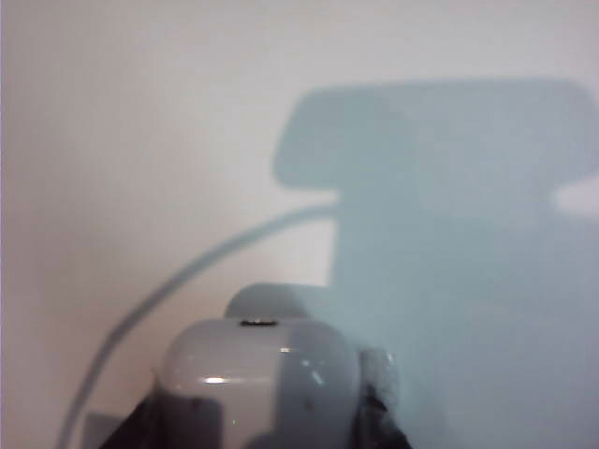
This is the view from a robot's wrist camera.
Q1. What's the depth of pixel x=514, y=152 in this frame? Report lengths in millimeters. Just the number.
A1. 105

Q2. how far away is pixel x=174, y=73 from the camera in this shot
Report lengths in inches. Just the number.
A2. 5.2

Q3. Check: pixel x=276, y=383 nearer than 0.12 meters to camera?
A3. Yep

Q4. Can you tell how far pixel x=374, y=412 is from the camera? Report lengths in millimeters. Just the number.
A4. 86

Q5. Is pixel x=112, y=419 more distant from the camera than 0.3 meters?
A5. Nope

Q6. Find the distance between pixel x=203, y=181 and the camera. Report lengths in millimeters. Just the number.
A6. 126

